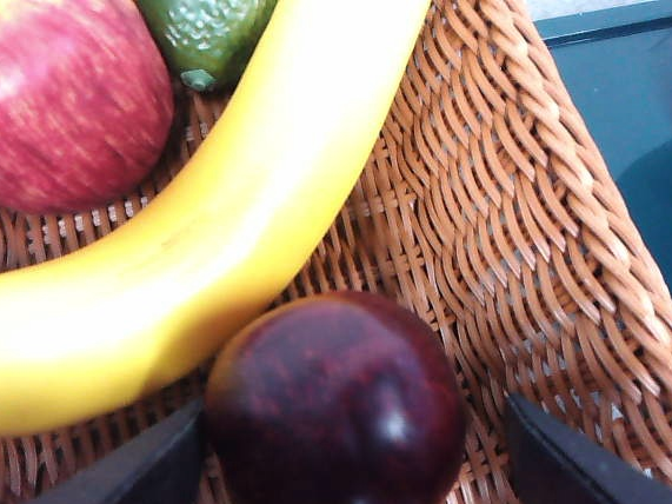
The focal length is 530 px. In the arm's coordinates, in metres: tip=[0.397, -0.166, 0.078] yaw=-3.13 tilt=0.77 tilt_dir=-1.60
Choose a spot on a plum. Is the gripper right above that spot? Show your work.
Plum: pixel (336, 425)
Spot straight below the gripper: (362, 411)
Offset right in the image ≈ -0.006 m
Offset up in the image ≈ -0.007 m
Image right, in the arm's axes = (cos(yaw), sin(yaw)) = (cos(-3.13), sin(-3.13)) = (-1.000, -0.012)
Image up, in the arm's axes = (-sin(yaw), cos(yaw)) = (0.012, -1.000)
Move = offset right × image right + offset up × image up = -0.006 × (-1.000, -0.012) + (-0.007) × (0.012, -1.000) = (0.006, 0.007) m
New position = tip + move = (0.397, -0.166) + (0.006, 0.007) = (0.403, -0.159) m
Distance to move = √(0.006² + 0.007²) = 0.009 m
Lined up (within 0.02 m)? 0.009 < 0.02, so yes
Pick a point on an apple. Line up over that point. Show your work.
Apple: pixel (68, 99)
Spot straight below the gripper: (362, 411)
Offset right in the image ≈ -0.068 m
Offset up in the image ≈ 0.067 m
Image right, in the arm's axes = (cos(yaw), sin(yaw)) = (cos(-3.13), sin(-3.13)) = (-1.000, -0.012)
Image up, in the arm's axes = (-sin(yaw), cos(yaw)) = (0.012, -1.000)
Move = offset right × image right + offset up × image up = -0.068 × (-1.000, -0.012) + 0.067 × (0.012, -1.000) = (0.069, -0.066) m
New position = tip + move = (0.397, -0.166) + (0.069, -0.066) = (0.466, -0.232) m
Distance to move = √(0.069² + (-0.066)²) = 0.095 m
Lined up before moving (within 0.02 m)? 0.095 ≥ 0.02, so no
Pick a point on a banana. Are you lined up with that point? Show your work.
Banana: pixel (198, 225)
Spot straight below the gripper: (362, 411)
Offset right in the image ≈ -0.040 m
Offset up in the image ≈ 0.043 m
Image right, in the arm's axes = (cos(yaw), sin(yaw)) = (cos(-3.13), sin(-3.13)) = (-1.000, -0.012)
Image up, in the arm's axes = (-sin(yaw), cos(yaw)) = (0.012, -1.000)
Move = offset right × image right + offset up × image up = -0.040 × (-1.000, -0.012) + 0.043 × (0.012, -1.000) = (0.041, -0.043) m
New position = tip + move = (0.397, -0.166) + (0.041, -0.043) = (0.438, -0.209) m
Distance to move = √(0.041² + (-0.043)²) = 0.059 m
Lined up (within 0.02 m)? 0.059 ≥ 0.02, so no
